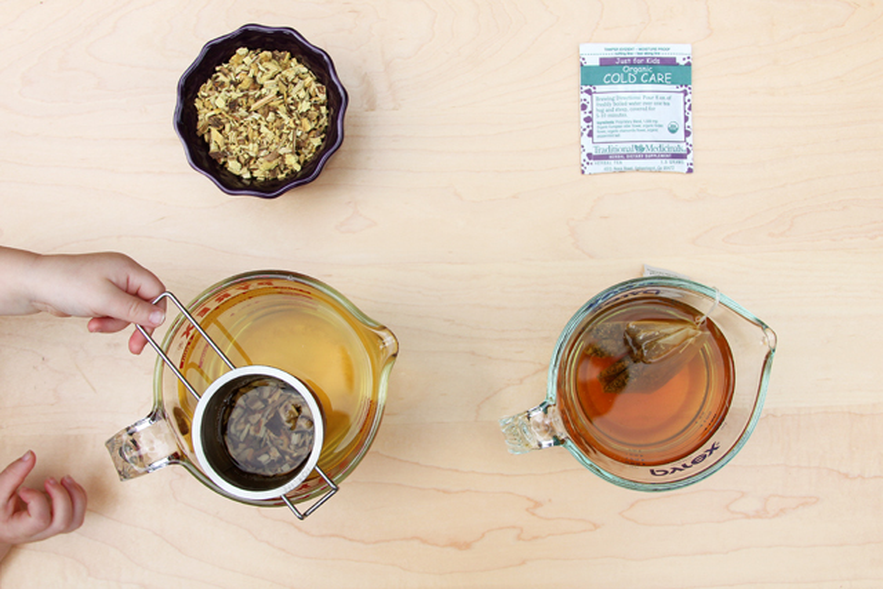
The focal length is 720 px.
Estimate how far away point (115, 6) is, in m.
0.439
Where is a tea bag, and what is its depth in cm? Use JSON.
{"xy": [646, 351], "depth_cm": 38.8}
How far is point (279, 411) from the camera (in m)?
0.358
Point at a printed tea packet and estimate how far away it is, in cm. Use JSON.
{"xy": [636, 108], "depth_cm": 44.2}
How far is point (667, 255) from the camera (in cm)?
43.8
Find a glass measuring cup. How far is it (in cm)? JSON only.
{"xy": [276, 342], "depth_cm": 39.0}
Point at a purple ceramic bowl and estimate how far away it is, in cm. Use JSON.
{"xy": [225, 54], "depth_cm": 41.8}
